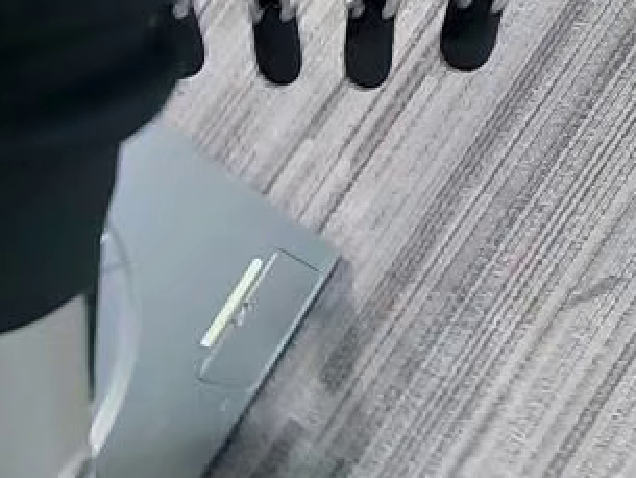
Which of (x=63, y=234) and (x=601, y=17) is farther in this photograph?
(x=601, y=17)

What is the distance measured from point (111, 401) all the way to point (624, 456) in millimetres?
403

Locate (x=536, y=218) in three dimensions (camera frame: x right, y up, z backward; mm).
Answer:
(206, 20, -625)

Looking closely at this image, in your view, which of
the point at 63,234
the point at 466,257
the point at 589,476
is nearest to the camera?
the point at 63,234

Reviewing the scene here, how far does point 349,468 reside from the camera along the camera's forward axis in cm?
62.4

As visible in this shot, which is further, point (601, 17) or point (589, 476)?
point (601, 17)

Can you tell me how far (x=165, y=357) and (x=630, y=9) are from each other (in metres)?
0.550

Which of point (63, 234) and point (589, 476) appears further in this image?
point (589, 476)

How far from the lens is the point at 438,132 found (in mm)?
701

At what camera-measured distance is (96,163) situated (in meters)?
0.065

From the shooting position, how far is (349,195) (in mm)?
727

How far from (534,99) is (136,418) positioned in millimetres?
481

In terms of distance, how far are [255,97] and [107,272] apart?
45.8 cm

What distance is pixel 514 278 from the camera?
2.020 feet

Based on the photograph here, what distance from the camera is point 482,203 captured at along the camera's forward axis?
2.144ft

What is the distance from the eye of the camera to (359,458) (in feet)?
2.045

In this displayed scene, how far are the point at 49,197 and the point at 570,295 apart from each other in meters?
0.585

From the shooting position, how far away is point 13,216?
61mm

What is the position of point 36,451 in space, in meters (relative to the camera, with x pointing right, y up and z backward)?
(-0.034, -0.026, -0.081)

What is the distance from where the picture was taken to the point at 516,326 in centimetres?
60.1

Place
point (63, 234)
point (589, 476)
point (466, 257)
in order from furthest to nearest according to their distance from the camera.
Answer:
point (466, 257) → point (589, 476) → point (63, 234)

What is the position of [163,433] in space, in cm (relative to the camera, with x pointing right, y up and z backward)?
(-12.8, -15.9, -54.5)

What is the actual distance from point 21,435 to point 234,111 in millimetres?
802
